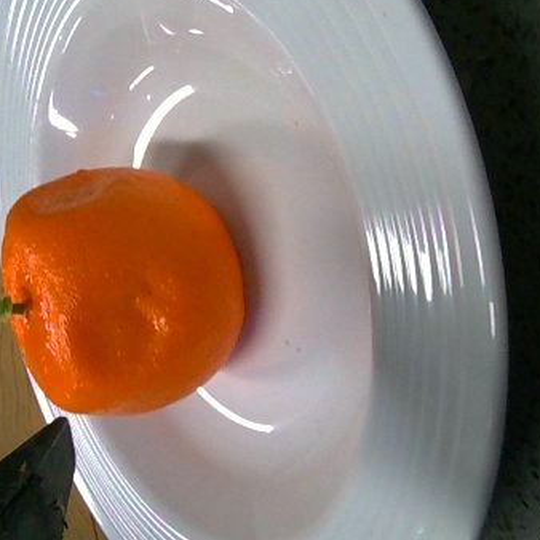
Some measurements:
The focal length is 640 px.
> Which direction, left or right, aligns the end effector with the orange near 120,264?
Looks like left.
